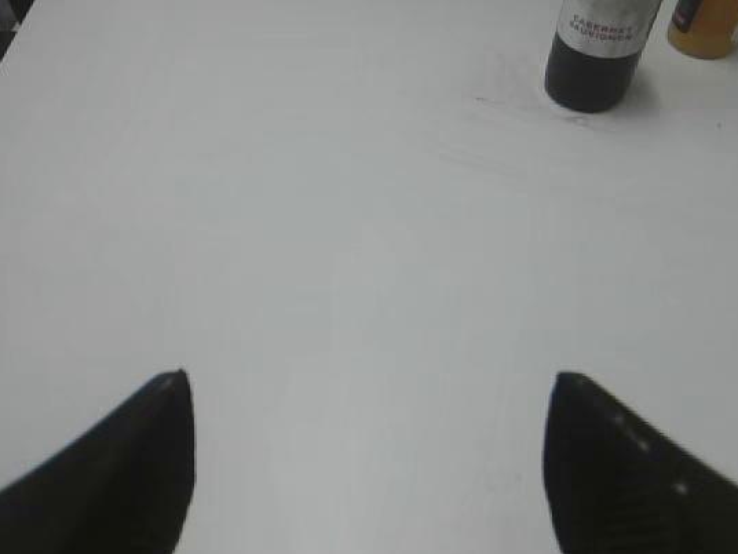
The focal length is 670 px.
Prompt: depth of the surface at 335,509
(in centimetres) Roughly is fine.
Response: The surface at 335,509 sits about 32cm away.

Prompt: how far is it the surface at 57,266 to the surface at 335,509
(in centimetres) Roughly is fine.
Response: Estimated: 22cm.

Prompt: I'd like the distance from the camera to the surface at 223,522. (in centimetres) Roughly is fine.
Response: Its depth is about 31cm.

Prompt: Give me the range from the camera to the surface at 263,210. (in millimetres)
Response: About 425mm from the camera.

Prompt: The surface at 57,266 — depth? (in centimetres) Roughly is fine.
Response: Estimated at 40cm.

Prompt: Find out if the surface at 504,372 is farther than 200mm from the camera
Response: yes

